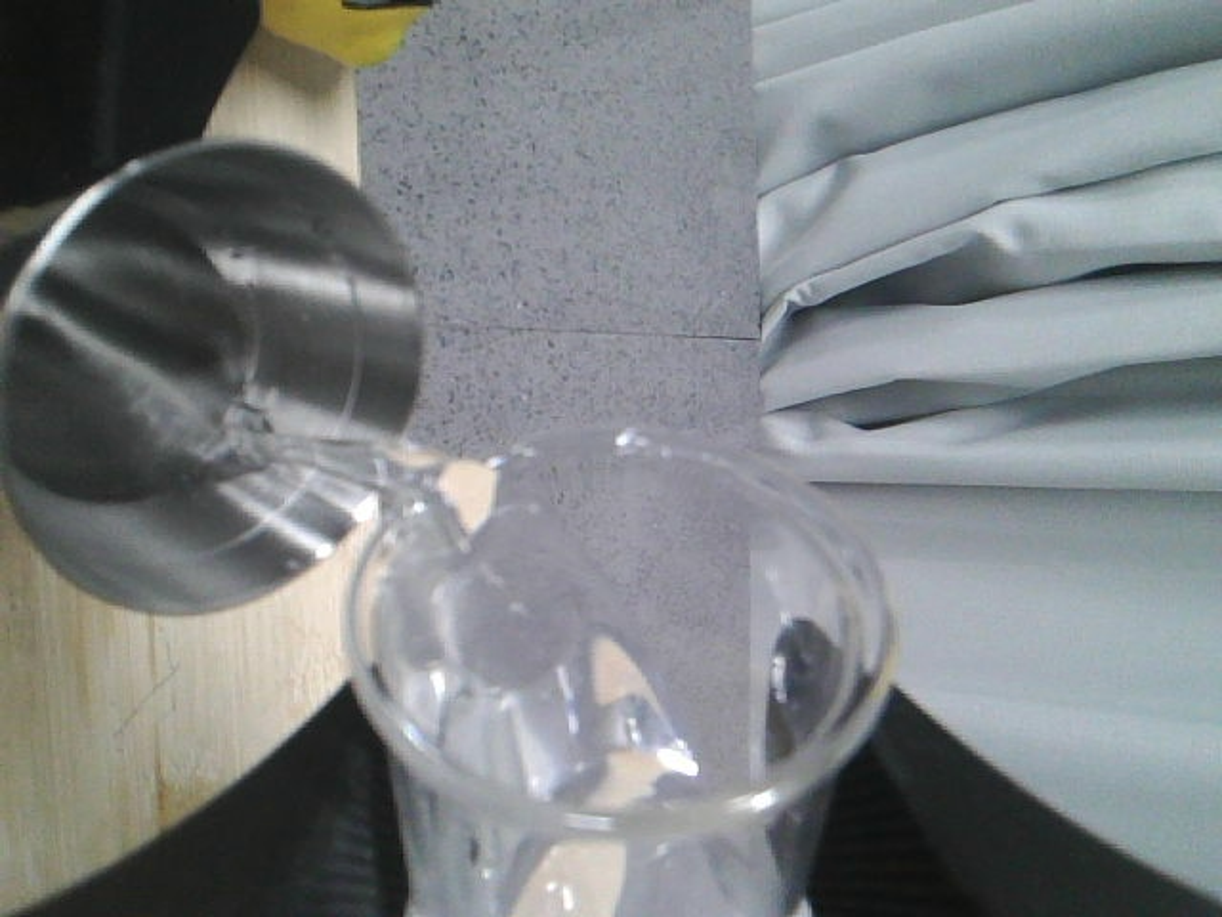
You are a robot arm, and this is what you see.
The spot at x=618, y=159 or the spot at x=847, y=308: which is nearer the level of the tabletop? spot at x=618, y=159
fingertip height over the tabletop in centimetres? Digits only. 14.8
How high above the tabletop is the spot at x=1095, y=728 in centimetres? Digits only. 16.4
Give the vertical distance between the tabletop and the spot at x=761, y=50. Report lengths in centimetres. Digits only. 1.8
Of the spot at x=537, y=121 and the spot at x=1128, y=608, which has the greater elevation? spot at x=1128, y=608
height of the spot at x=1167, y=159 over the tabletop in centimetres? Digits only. 21.4
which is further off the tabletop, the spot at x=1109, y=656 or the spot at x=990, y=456 spot at x=1109, y=656
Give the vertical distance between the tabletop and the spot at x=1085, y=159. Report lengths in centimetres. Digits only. 18.1
